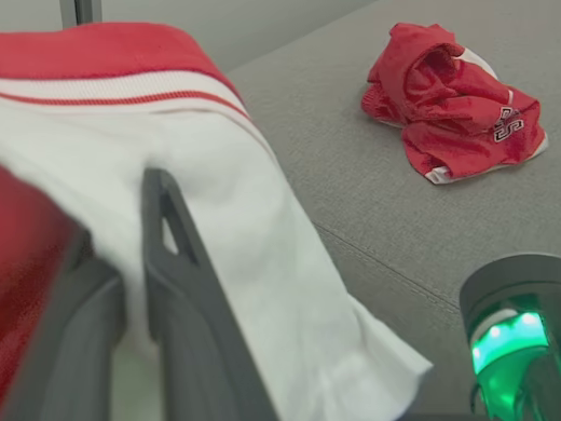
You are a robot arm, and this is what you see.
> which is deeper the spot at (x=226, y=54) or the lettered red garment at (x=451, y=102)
the spot at (x=226, y=54)
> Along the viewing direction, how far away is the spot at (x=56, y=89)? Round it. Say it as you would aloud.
eleven centimetres
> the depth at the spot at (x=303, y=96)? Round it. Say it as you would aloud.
sixty centimetres
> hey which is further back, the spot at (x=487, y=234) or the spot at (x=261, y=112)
the spot at (x=261, y=112)
